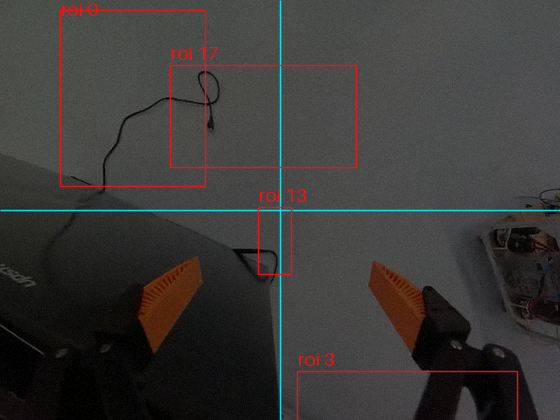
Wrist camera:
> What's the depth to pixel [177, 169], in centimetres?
Around 89.9 centimeters
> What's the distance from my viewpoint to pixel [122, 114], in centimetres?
Around 88.9 centimeters
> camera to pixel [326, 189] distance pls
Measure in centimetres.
Around 96.6 centimeters
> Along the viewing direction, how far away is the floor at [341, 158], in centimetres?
Around 98.7 centimeters
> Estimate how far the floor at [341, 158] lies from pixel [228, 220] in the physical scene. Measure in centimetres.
Around 59.1 centimeters
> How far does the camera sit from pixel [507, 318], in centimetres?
Around 99.7 centimeters
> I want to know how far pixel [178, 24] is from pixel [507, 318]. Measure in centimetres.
Around 212.3 centimeters
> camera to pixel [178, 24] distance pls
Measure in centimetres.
Around 95.5 centimeters
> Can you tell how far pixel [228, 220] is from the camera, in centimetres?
Around 90.3 centimeters
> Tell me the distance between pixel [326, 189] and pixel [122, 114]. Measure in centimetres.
Around 95.5 centimeters
